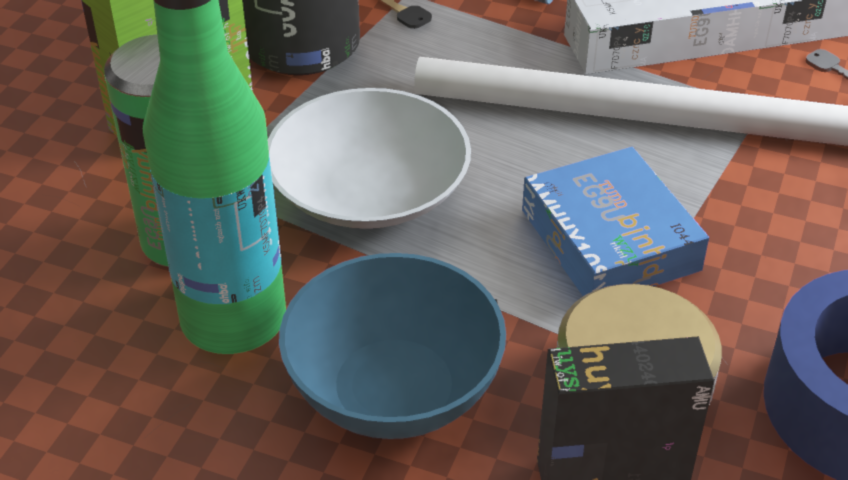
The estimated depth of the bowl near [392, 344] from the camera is 71.4 cm.
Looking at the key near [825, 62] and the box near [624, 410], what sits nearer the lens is the box.
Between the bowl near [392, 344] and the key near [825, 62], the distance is 39.6 cm.
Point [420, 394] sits 68.9 cm from the camera.
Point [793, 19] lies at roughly 90.8 cm from the camera.
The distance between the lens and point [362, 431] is 63.9 cm.
